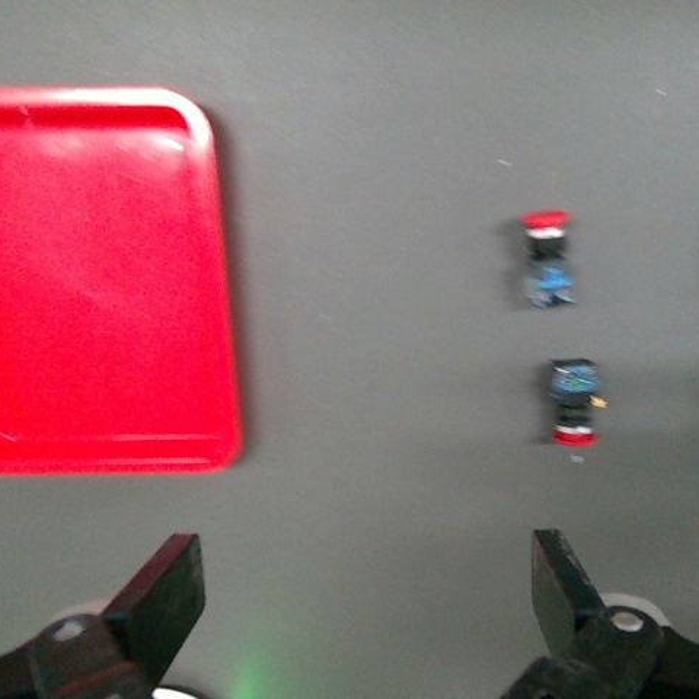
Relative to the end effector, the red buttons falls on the right.
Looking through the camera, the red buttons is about 479 millimetres away.
